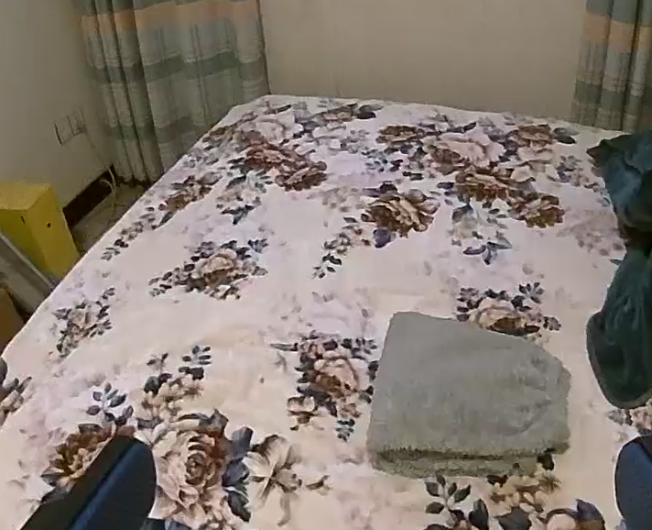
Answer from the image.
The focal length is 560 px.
Find the real distance, not the image one, between point 203,305 and point 14,1.
A) 64.5 inches
B) 128.8 inches
A)
Can you see whether point 314,454 or point 14,1 is farther from the camera?
A) point 314,454
B) point 14,1
B)
What depth does the camera see point 323,428 at?
A) 54.4 inches
B) 21.4 inches
C) 34.1 inches
D) 86.7 inches
C)
Work out whether point 534,414 or point 95,111 is the more distant one.
A) point 534,414
B) point 95,111
B)
